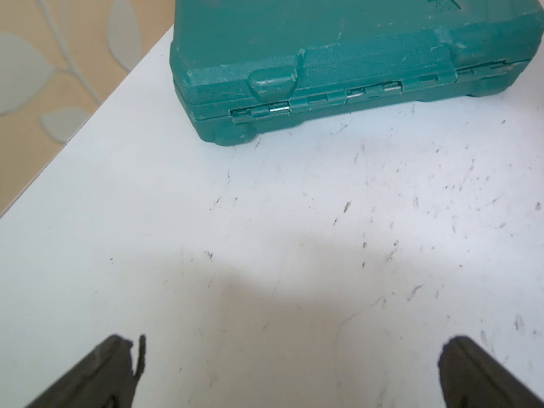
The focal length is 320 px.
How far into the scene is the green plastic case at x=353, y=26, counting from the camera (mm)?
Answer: approx. 189 mm
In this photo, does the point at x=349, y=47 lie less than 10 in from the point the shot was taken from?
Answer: yes
